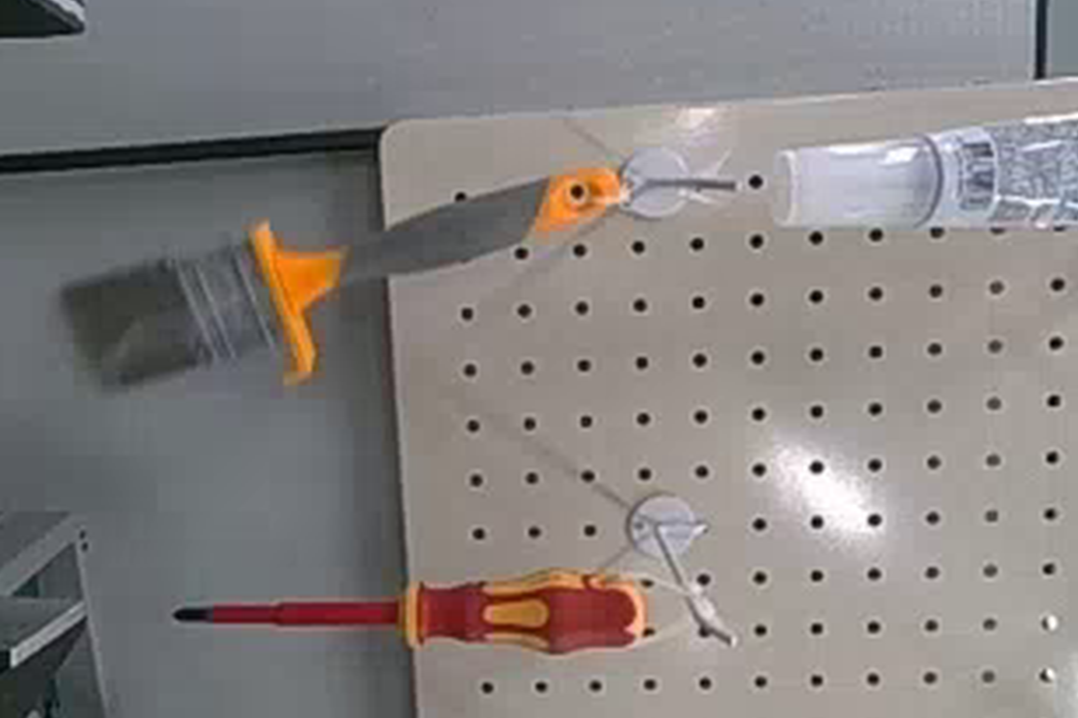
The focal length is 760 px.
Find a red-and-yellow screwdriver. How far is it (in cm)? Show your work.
Pixel: (561, 611)
Edges: (176, 612), (645, 612)
Span in pixels = 645 - 176 = 469 px
Real span ≈ 20.0 cm
Depth = focal length * real span / span in pixels = 760 * 20.0 / 469 = 32.4 cm
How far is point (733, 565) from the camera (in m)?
0.393
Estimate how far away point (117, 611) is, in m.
0.453
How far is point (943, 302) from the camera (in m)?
0.371
